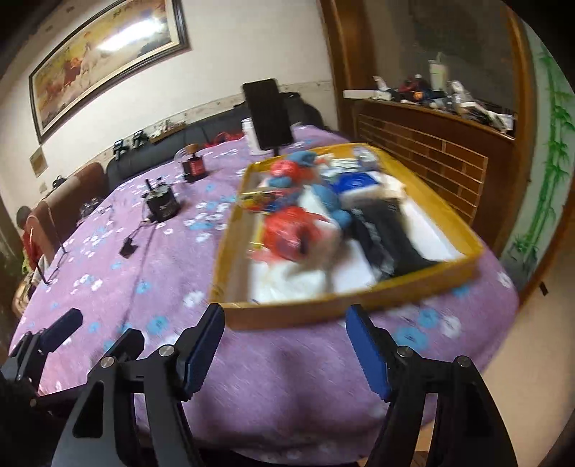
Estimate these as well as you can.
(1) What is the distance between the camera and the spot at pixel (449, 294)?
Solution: Roughly 0.156 meters.
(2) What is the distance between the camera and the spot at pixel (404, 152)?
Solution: Roughly 0.904 meters.
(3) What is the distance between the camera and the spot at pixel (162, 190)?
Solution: Roughly 0.364 meters.
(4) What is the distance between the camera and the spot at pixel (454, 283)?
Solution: Roughly 0.152 meters.
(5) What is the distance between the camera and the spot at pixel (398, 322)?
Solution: Roughly 0.152 meters.
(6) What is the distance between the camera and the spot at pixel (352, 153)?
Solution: Roughly 0.379 meters.
